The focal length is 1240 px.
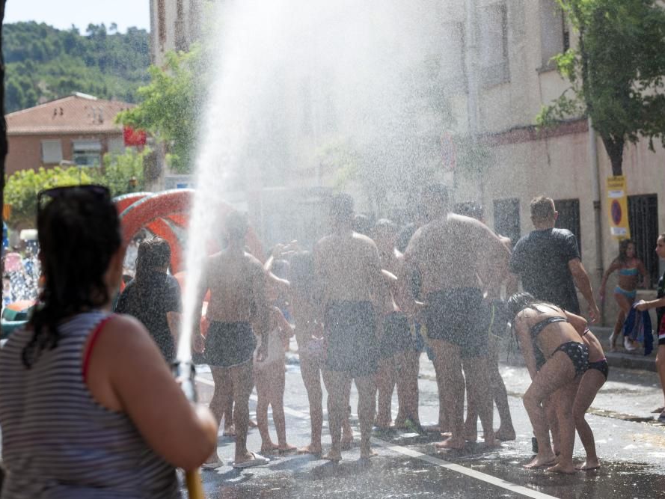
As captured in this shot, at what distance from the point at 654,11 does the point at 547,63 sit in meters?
5.95

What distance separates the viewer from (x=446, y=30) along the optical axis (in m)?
25.3

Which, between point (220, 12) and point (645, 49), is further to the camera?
point (220, 12)

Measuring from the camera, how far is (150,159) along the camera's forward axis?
2206 inches

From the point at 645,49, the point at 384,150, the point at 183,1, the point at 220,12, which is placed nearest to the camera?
the point at 645,49

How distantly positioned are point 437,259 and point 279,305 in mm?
2326

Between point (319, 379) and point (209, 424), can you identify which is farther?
point (319, 379)

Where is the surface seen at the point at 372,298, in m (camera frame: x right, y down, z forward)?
(0.29, 0.34, 8.78)

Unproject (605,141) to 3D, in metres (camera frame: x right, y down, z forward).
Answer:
(3.87, -1.54, 17.61)

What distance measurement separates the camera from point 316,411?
9.06m

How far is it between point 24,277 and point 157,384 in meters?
31.0

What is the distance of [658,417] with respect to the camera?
10.2 m

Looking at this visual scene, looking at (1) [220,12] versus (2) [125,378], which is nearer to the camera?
(2) [125,378]

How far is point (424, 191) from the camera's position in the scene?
29.5 feet

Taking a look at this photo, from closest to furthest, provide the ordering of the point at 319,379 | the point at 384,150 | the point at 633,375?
the point at 319,379 → the point at 633,375 → the point at 384,150

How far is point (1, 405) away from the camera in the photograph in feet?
8.69

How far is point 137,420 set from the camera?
248 cm

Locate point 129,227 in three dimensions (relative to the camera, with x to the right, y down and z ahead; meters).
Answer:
(-2.56, -0.28, 15.67)

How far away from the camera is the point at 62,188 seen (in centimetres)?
267

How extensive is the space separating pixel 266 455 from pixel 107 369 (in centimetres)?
663

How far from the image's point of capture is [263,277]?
8552 mm

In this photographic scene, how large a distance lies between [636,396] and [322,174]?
16869mm

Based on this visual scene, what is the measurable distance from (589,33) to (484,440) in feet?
31.6
